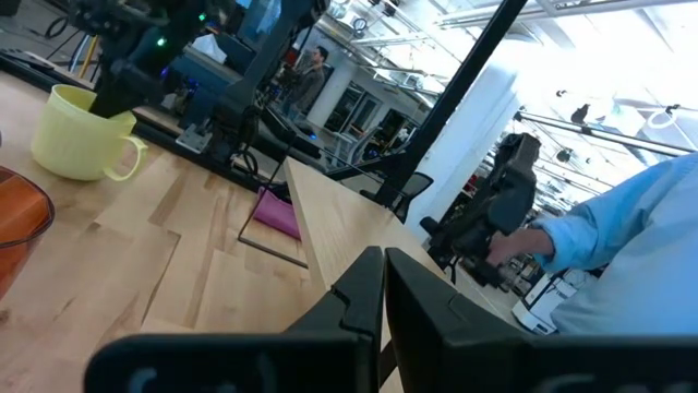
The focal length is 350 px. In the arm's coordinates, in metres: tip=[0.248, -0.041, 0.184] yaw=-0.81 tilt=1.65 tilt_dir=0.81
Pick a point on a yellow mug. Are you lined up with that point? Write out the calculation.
Yellow mug: at (79, 141)
Spot straight below the gripper: below the image
Offset right in the image ~ -0.276 m
Offset up in the image ~ 0.297 m
Image right, in the arm's axes = (cos(yaw), sin(yaw)) = (cos(-0.81), sin(-0.81)) = (0.689, -0.724)
Image up, in the arm's axes = (-sin(yaw), cos(yaw)) = (0.724, 0.689)
Move = offset right * image right + offset up * image up = -0.276 * (0.689, -0.724) + 0.297 * (0.724, 0.689) = (0.025, 0.404) m
New position = tip + move = (0.248, -0.041) + (0.025, 0.404) = (0.273, 0.363) m
Distance to move = sqrt(0.025**2 + 0.404**2) = 0.405 m
Lined up (within 0.02 m)? 0.405 >= 0.02, so no
